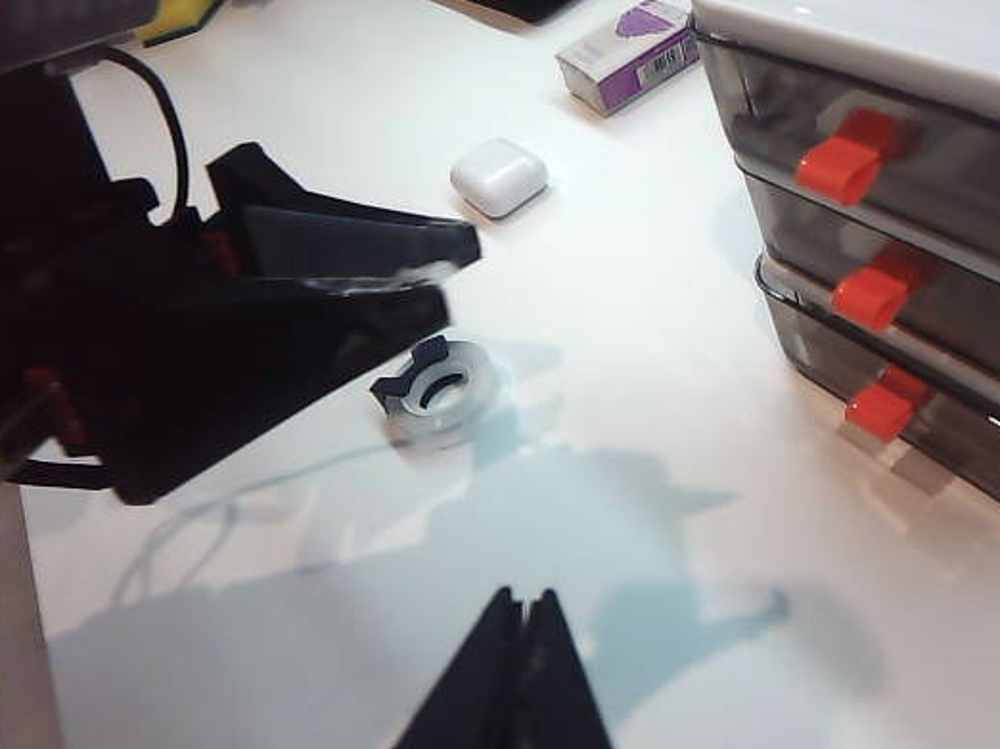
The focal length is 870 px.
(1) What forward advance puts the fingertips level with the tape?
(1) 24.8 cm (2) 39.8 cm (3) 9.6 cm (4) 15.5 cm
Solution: 1
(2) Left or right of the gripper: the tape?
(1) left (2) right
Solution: 1
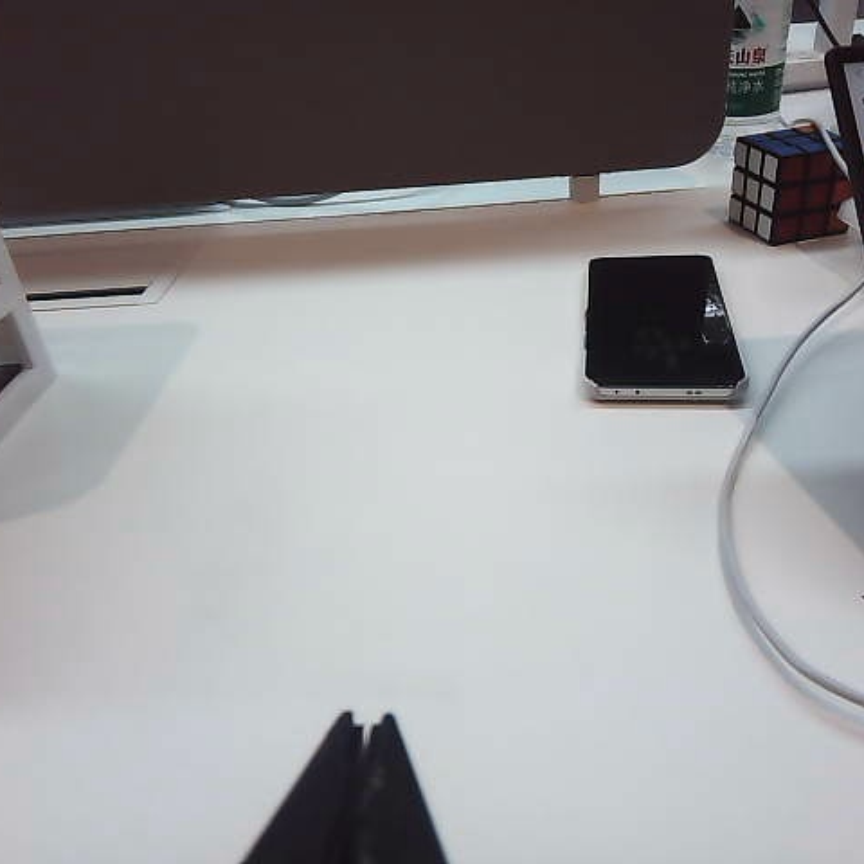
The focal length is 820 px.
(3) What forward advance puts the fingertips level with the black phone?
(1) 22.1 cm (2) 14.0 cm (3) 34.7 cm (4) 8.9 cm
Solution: 3
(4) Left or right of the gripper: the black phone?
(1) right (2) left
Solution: 1
